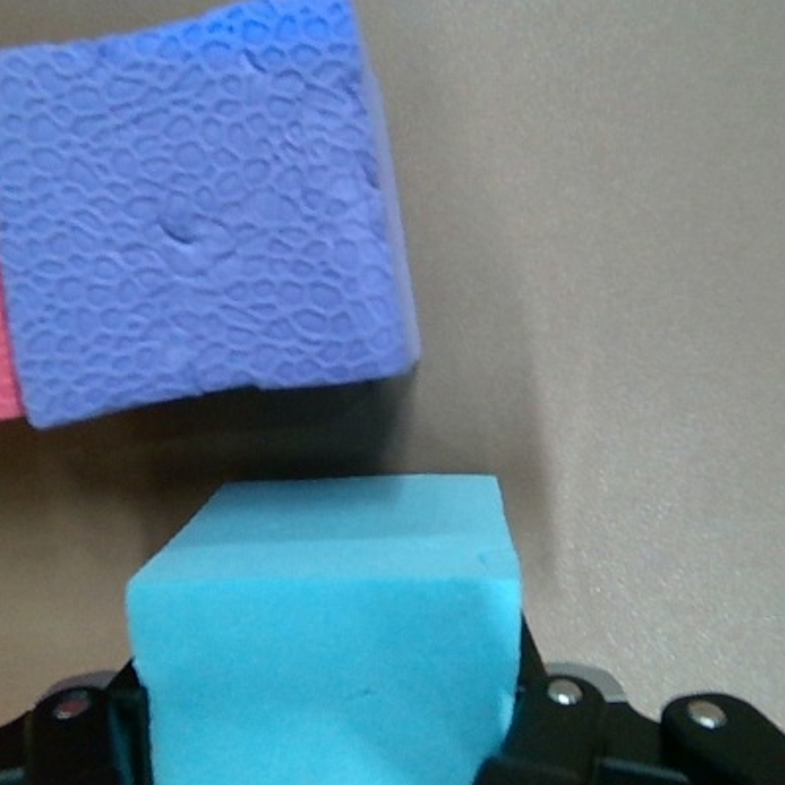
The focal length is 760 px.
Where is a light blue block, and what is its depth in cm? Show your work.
Position in the image: (327, 626)
Edges: (132, 644), (518, 644)
Apparent span = 518 − 132 = 386 px
Physical span ≈ 5.6 cm
Depth = focal length × physical span ÷ apparent span = 760 × 5.6 ÷ 386 = 11.0 cm
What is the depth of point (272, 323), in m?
0.11
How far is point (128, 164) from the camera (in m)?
0.11
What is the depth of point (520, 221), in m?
0.17
